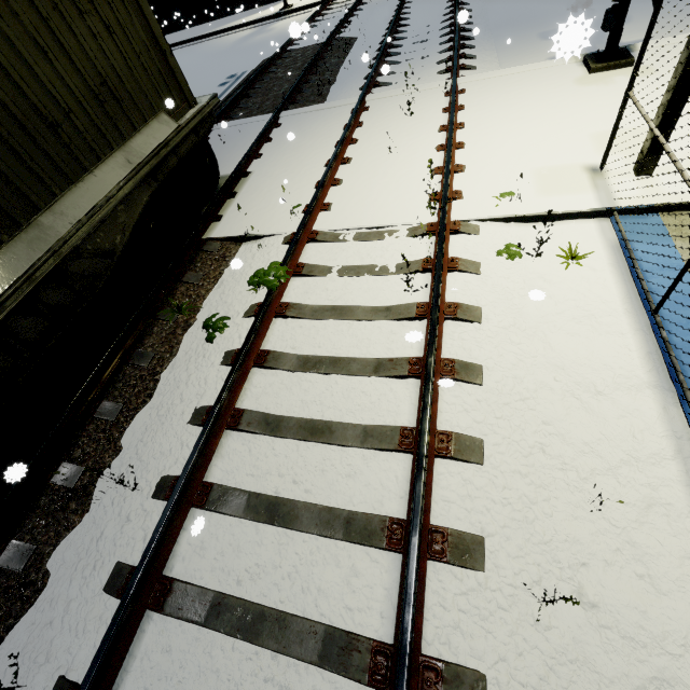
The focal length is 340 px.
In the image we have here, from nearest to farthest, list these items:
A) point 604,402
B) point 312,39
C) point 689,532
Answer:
1. point 689,532
2. point 604,402
3. point 312,39

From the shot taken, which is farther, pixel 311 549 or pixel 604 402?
pixel 604 402

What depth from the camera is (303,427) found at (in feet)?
11.2

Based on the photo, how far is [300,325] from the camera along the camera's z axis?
170 inches

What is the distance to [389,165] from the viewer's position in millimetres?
6137

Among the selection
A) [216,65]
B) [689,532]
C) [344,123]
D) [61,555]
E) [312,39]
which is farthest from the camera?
[216,65]

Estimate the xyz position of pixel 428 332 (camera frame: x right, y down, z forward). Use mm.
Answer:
(851, -126, 3514)

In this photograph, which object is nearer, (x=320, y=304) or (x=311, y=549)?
(x=311, y=549)

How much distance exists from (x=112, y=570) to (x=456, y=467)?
312 centimetres

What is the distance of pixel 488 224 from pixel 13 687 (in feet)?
21.4

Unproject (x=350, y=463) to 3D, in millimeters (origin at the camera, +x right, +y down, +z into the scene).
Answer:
(54, 1067, 3119)

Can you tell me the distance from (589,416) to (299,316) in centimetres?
318

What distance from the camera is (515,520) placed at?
263 centimetres

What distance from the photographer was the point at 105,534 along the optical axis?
129 inches

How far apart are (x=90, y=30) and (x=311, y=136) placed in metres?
4.29

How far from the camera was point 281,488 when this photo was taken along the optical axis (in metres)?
3.13

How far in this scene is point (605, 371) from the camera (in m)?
3.20

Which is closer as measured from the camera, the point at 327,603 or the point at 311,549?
the point at 327,603

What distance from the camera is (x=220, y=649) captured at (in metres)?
2.51

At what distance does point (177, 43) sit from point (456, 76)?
23061mm

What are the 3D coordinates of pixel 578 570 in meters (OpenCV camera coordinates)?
(1.63, 1.58, 2.41)

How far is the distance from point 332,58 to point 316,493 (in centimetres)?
1410

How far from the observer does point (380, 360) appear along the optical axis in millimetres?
3699
